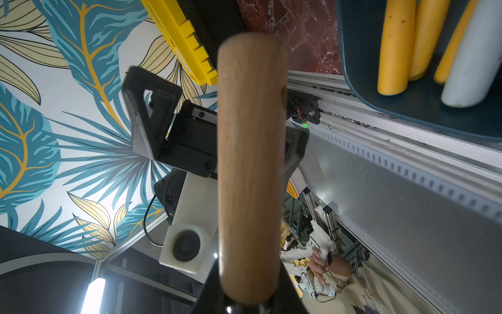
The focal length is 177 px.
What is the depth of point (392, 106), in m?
0.19
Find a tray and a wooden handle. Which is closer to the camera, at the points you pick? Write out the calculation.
Tray: at (380, 109), depth: about 19.7 cm
Wooden handle: at (250, 162), depth: about 5.4 cm
Comparison: 5.4 < 19.7
Closer: wooden handle
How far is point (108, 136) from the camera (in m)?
0.60
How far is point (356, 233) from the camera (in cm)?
65.8
